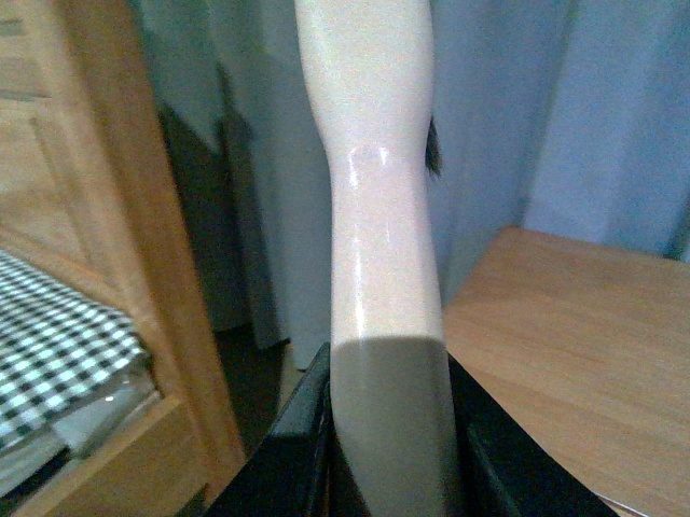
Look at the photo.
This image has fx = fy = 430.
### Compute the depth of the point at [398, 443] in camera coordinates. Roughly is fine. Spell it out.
seventy-two millimetres

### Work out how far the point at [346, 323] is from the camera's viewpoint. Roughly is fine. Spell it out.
eighty-two millimetres

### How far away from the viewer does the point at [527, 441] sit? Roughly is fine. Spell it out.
sixty-eight millimetres

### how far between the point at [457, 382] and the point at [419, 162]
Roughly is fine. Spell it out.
forty-nine millimetres

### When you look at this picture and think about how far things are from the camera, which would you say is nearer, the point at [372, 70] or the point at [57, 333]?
the point at [372, 70]

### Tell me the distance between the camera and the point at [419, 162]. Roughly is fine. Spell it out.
ninety-eight millimetres

